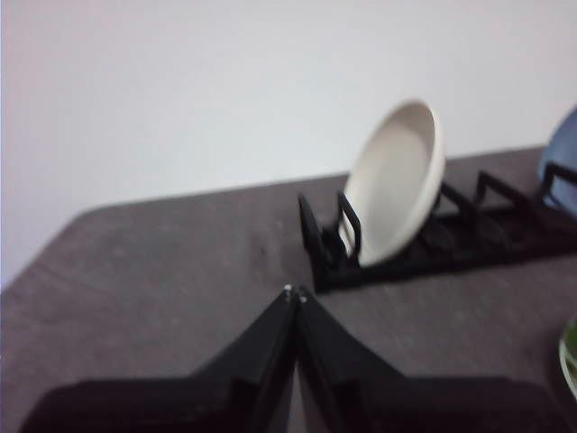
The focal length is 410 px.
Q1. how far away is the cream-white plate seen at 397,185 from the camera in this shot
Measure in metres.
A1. 0.484

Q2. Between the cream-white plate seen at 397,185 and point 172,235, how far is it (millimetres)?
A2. 352

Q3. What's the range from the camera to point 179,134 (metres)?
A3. 0.756

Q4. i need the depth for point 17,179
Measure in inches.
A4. 29.8

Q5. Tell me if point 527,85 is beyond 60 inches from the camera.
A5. No

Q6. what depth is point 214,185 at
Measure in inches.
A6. 31.5

